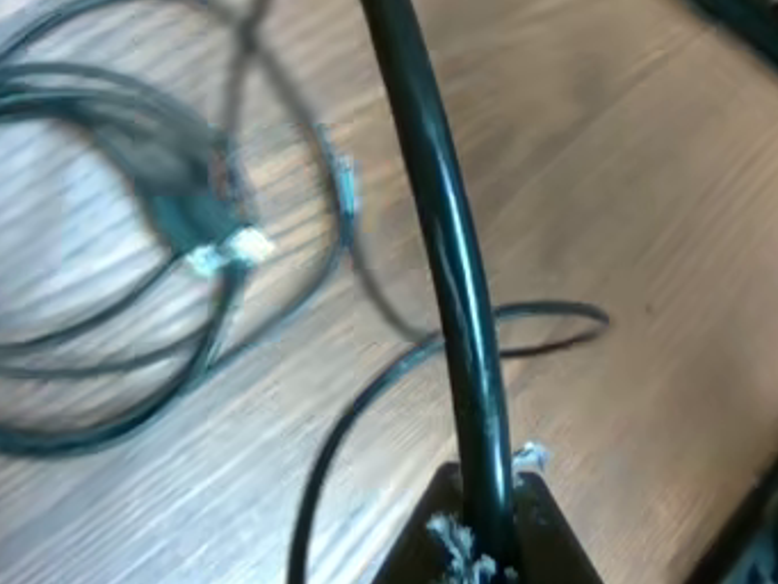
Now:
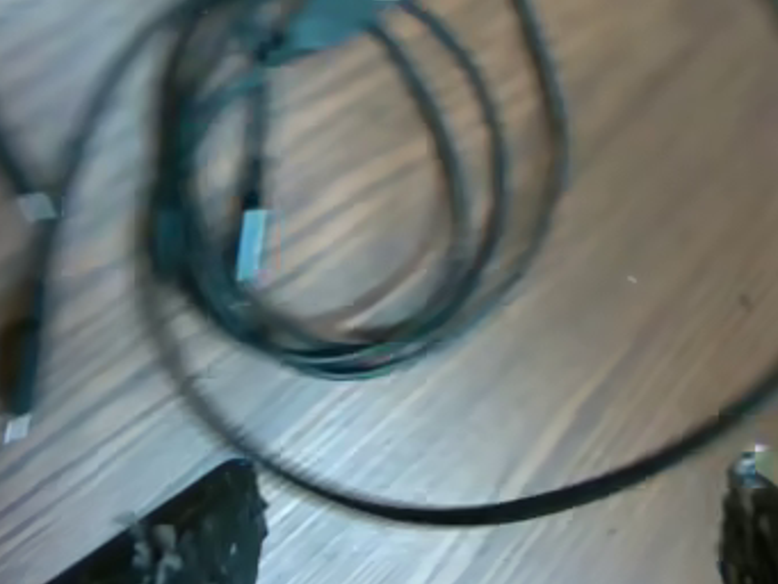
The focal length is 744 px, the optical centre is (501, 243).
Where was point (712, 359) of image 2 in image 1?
[624, 353]
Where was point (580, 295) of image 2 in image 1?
[510, 289]
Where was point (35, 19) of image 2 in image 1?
[152, 80]
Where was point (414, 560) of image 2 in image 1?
[387, 480]
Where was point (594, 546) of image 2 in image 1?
hidden
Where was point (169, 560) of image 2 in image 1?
on the gripper
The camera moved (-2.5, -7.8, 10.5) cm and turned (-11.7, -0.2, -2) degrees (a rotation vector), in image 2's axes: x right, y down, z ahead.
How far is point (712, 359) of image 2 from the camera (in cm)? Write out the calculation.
In image 1: (624, 353)
Lens distortion: small
With the camera's turn undone = (624, 353) rotated by (11.7, 0.2, 2) degrees = (624, 205)
Parallax in y = 205 - 359 = -154 px
Pixels from centre = 205 - 243 = -38 px
Depth = (focal length * move down - pixels from centre * move ahead) / parallax = (744 * (-7.8) - (-38) * 10.5) / (-154) = (-5803.2 - (-399)) / (-154) = -5404.2 / (-154) = 35.1 cm
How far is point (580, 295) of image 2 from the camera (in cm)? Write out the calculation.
In image 1: (510, 289)
Lens distortion: small
With the camera's turn undone = (510, 289) rotated by (11.7, 0.2, 2) degrees = (514, 137)
Parallax in y = 137 - 295 = -158 px
Pixels from centre = 137 - 243 = -106 px
Depth = (focal length * move down - pixels from centre * move ahead) / parallax = (744 * (-7.8) - (-106) * 10.5) / (-158) = (-5803.2 - (-1113)) / (-158) = -4690.2 / (-158) = 29.7 cm
